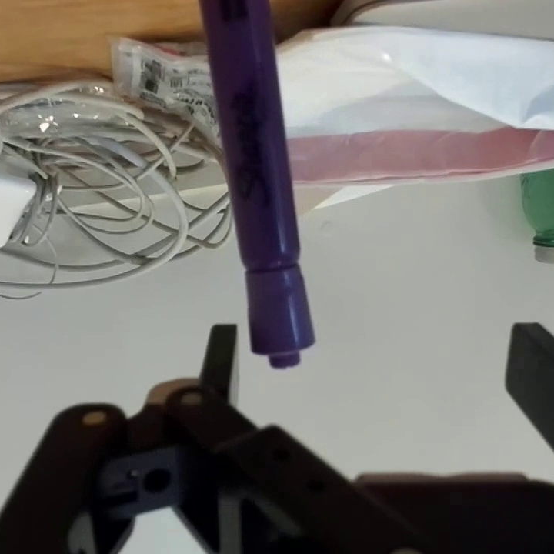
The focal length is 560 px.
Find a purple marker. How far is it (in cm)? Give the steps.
Position in the image: (229, 55)
Endpoints: (229, 186), (290, 176)
Apparent span = sqrt((290 - 229)^2 + (186 - 176)^2) = 62 px
Real span: about 1.6 cm
Distance = focal length * real span / apparent span = 560 * 1.6 / 62 = 14.5 cm
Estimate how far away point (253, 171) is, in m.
0.142
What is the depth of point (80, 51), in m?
0.243
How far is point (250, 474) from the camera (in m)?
0.088
